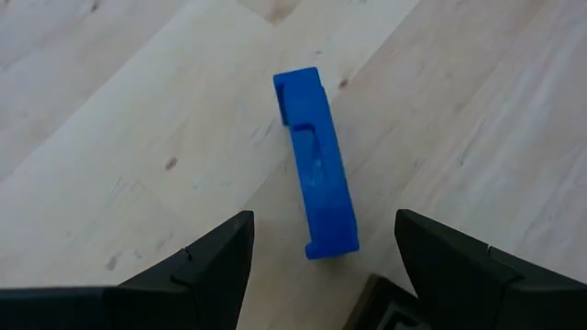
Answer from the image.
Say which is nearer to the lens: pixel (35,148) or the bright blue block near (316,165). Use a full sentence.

Of pixel (35,148) and the bright blue block near (316,165), the shallower in depth is the bright blue block near (316,165).

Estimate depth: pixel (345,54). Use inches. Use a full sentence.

Relative to the camera, pixel (345,54) sits at a depth of 5.4 inches.

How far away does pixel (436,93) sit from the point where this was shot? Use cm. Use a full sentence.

The distance from the camera to pixel (436,93) is 13.0 centimeters.

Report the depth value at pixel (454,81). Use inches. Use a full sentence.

The z-distance from the camera to pixel (454,81) is 5.2 inches.

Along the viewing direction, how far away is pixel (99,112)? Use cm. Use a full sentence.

Pixel (99,112) lies at roughly 13.4 centimeters from the camera.

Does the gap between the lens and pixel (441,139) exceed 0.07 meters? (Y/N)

Y

